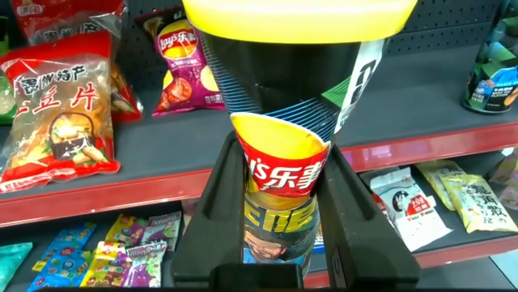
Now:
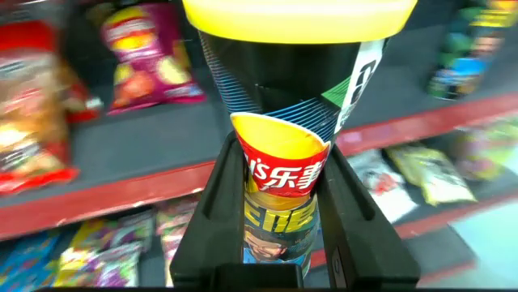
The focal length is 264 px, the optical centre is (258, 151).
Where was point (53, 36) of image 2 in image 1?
[110, 45]
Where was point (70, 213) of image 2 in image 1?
[108, 203]
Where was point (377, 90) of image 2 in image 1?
[411, 106]
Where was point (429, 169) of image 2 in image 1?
[467, 195]
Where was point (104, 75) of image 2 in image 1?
[151, 80]
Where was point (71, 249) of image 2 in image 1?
[103, 242]
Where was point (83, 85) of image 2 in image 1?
[130, 89]
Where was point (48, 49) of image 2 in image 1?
[105, 57]
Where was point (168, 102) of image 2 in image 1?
[205, 108]
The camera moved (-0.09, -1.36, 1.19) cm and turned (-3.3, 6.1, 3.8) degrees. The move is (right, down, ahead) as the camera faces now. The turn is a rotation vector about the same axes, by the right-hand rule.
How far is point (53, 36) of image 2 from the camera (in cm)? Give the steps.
In image 1: (110, 45)
Lens distortion: small
With the camera's turn undone = (110, 45) rotated by (3.3, -6.1, -3.8) degrees = (58, 31)
Shift in x = 58 - 53 = 5 px, too small to triangulate
Depth ~ 41.8 cm
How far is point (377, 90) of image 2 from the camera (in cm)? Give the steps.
In image 1: (411, 106)
Lens distortion: small
With the camera's turn undone = (411, 106) rotated by (3.3, -6.1, -3.8) degrees = (374, 84)
Shift in y = 84 - 90 = -6 px, too small to triangulate
Depth ~ 47.0 cm
